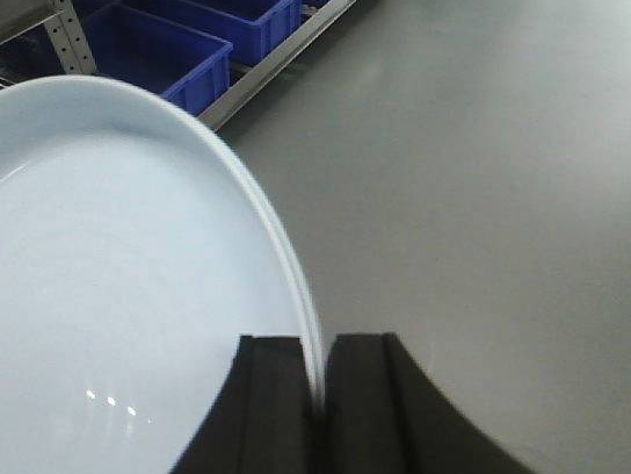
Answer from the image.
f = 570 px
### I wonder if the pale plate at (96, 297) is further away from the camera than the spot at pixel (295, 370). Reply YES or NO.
YES

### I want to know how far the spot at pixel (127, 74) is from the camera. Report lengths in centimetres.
About 171 cm from the camera.

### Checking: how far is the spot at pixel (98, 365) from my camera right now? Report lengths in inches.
6 in or so.

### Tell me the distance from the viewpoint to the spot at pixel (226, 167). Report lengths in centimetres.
14 cm from the camera.

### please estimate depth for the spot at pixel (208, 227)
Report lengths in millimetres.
Roughly 146 mm from the viewpoint.

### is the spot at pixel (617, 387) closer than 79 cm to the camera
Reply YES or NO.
NO

